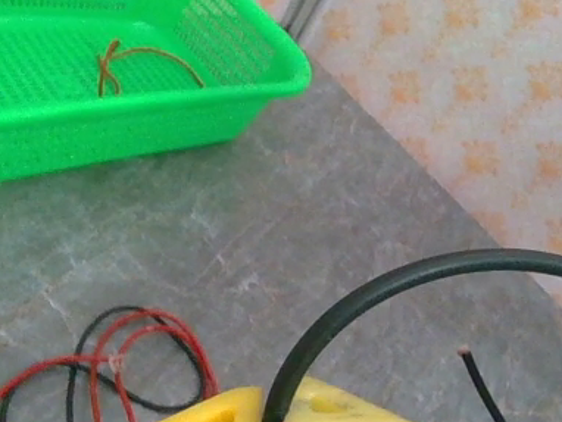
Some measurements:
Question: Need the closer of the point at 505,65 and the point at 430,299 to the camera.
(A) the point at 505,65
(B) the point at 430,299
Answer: (B) the point at 430,299

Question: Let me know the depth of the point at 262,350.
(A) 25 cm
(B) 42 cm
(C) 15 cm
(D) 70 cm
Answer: (B) 42 cm

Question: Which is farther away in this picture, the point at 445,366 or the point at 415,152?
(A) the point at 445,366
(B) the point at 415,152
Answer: (B) the point at 415,152

